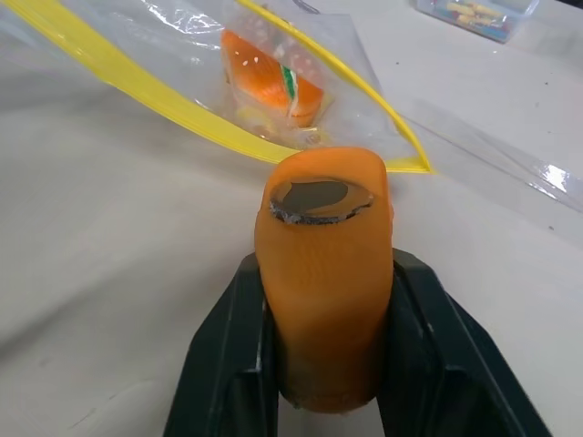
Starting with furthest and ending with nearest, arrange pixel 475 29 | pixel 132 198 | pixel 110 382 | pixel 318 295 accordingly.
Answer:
pixel 475 29 > pixel 132 198 > pixel 110 382 > pixel 318 295

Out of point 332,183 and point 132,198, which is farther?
point 132,198

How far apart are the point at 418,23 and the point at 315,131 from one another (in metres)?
0.223

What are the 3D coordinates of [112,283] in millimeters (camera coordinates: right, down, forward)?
(-55, 20, 111)

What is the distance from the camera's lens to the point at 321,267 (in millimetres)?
62

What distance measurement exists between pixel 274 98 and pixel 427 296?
4.72 inches

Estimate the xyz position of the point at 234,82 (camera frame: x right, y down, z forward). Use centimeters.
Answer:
(-2.4, -6.3, 16.3)

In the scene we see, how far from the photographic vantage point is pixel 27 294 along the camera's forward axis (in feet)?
0.345

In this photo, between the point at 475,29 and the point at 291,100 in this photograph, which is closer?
the point at 291,100

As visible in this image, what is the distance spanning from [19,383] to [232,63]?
0.456 ft

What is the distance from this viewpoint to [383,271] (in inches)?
2.56

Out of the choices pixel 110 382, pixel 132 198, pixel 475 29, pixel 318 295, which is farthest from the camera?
pixel 475 29

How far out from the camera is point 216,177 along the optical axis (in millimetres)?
147

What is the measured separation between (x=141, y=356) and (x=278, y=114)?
111 millimetres

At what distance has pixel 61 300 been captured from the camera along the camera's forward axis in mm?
105

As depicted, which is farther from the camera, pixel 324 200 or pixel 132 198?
pixel 132 198

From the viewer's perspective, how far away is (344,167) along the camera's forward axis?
0.285 ft

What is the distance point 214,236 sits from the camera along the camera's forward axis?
0.419 feet

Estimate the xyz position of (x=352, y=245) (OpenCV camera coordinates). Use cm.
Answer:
(1.1, 0.5, 6.3)

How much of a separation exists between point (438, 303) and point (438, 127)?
0.166m

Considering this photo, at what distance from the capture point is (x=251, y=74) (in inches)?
6.20

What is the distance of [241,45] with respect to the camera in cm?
15.5

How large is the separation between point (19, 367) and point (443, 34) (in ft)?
1.162
